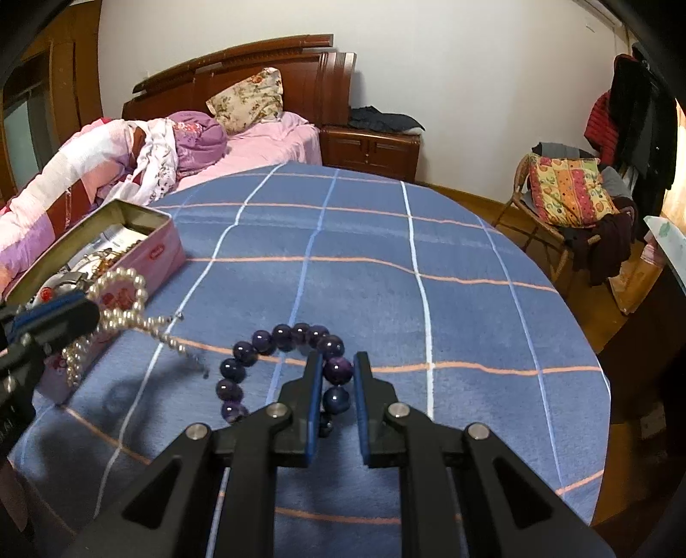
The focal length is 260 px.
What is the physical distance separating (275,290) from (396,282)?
0.09 metres

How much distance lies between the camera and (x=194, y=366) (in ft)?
0.49

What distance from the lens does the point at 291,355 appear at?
6.29 inches

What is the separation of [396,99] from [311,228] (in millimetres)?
1598

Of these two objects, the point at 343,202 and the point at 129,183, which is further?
the point at 129,183

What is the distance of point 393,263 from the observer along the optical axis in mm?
217

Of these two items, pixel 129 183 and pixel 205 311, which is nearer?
pixel 205 311

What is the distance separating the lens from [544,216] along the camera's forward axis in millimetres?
761

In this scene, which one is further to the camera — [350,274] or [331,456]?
[350,274]

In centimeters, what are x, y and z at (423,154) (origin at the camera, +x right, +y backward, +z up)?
(59.3, -150.9, 92.1)

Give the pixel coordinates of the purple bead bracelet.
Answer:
[275,339]

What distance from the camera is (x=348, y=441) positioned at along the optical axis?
0.402 ft

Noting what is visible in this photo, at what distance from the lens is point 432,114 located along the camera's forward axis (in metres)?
1.29

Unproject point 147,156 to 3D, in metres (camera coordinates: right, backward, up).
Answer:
(-0.632, -0.633, 0.464)

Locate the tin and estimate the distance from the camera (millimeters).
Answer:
[159, 253], 189 millimeters

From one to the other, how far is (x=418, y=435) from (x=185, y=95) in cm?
214.0

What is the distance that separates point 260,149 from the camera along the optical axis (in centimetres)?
95.5

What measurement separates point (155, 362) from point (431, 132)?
1.81m

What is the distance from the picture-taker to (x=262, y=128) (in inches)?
43.55
